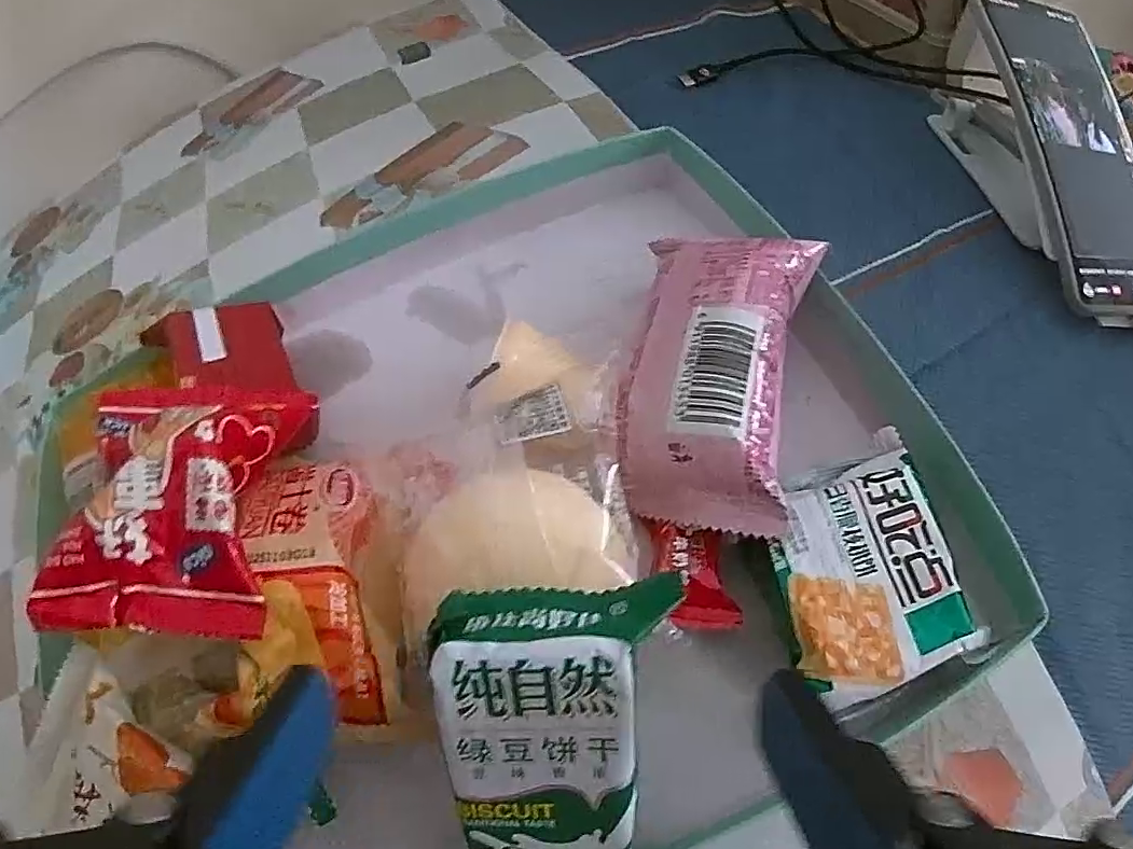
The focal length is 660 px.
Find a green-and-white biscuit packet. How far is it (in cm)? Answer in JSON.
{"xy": [530, 669], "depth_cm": 12.5}
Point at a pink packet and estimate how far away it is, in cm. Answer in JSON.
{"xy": [699, 398], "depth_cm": 16.8}
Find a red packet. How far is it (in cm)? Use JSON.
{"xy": [692, 553], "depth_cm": 17.5}
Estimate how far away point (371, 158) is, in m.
0.305
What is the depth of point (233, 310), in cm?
22.1
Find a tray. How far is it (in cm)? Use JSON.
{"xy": [394, 315], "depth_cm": 25.1}
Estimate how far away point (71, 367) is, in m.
0.281
